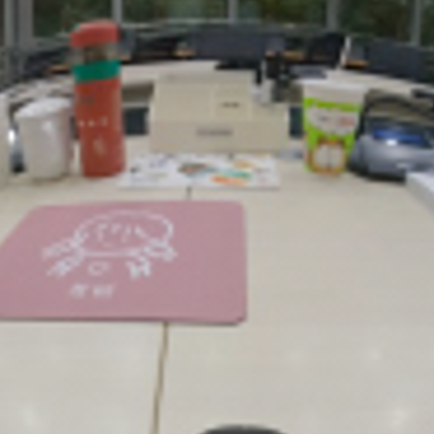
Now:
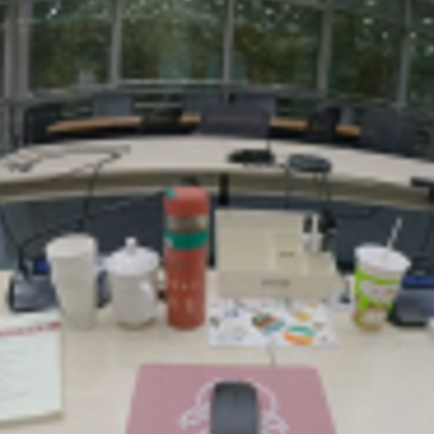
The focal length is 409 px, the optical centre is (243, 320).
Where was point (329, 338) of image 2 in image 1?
[269, 180]
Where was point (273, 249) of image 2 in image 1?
[214, 101]
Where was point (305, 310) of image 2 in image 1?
[249, 160]
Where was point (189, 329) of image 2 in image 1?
[102, 177]
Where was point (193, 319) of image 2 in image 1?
[108, 166]
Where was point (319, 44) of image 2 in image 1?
out of view
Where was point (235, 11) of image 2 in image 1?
out of view
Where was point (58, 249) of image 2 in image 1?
out of view
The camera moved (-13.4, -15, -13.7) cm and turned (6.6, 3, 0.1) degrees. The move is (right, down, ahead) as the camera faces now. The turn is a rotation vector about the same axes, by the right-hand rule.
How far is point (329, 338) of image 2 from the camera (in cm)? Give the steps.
Same point in image 1: (269, 180)
Lens distortion: too large to triangulate
Depth ≈ 66.7 cm
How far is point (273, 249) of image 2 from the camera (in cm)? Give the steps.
Same point in image 1: (214, 101)
Lens distortion: too large to triangulate
Depth ≈ 77.7 cm
